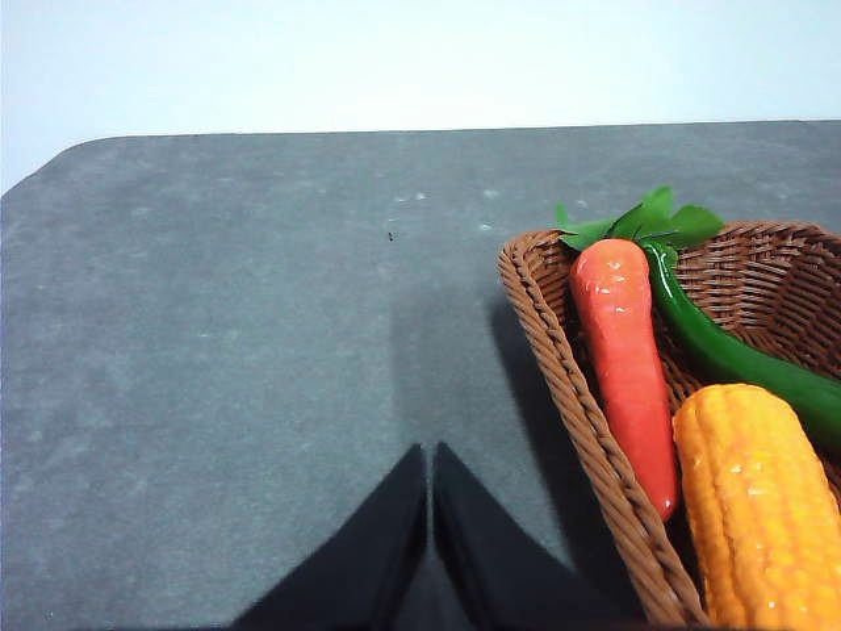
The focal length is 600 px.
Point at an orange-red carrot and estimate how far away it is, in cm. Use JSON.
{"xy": [609, 276], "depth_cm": 29.3}
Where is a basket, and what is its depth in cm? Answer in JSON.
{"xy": [766, 279], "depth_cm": 34.9}
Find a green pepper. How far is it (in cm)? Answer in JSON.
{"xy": [723, 355], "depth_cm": 29.3}
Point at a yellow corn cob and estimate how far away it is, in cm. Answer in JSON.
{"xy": [757, 496], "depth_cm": 19.4}
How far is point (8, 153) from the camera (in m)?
0.686
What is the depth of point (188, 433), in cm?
29.4
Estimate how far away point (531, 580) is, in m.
0.076
